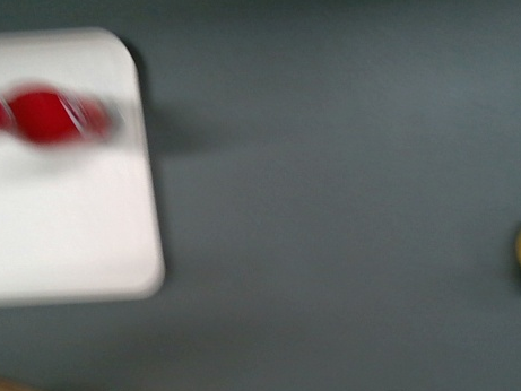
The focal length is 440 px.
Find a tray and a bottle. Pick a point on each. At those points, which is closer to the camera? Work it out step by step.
Tray: pixel (38, 241), depth ~ 47.6 cm
Bottle: pixel (32, 113), depth ~ 31.8 cm
Comparison: 31.8 < 47.6
Closer: bottle
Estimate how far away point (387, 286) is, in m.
0.48
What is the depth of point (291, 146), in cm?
44.8
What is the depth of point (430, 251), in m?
0.47
